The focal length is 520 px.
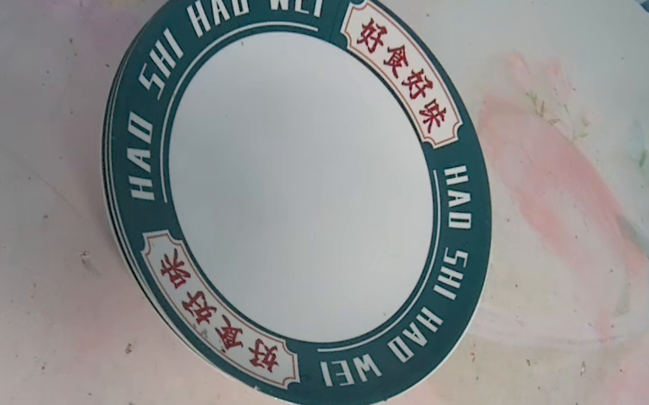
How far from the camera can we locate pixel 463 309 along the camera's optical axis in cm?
24.7

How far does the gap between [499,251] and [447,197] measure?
0.210 feet

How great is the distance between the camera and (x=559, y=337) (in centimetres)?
31.9

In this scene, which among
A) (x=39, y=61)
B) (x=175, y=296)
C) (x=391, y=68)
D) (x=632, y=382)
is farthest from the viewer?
(x=632, y=382)

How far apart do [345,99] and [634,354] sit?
0.255 m

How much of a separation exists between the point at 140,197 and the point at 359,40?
0.134 meters

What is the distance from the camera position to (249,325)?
205 mm

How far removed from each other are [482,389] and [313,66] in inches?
7.12

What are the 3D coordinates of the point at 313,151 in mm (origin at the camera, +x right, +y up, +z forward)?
(-7, 20, 262)

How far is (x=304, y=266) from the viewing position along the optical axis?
9.48 inches

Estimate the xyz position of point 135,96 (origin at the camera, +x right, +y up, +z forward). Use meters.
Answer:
(-0.071, 0.035, 0.200)

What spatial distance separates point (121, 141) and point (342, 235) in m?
0.110

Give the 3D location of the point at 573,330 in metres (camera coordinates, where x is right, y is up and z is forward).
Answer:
(0.155, -0.077, 0.327)

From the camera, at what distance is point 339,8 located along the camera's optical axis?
0.868ft

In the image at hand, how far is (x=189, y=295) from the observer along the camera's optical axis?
0.191 m

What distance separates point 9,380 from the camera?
0.175 m

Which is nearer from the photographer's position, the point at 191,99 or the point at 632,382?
the point at 191,99

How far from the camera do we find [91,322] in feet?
0.639

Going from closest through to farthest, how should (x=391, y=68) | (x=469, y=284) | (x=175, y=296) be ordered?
(x=175, y=296) → (x=469, y=284) → (x=391, y=68)

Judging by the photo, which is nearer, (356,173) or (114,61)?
(114,61)

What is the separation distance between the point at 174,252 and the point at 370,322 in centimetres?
9.3

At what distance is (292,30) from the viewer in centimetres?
25.6

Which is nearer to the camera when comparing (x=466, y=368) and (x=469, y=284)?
(x=469, y=284)
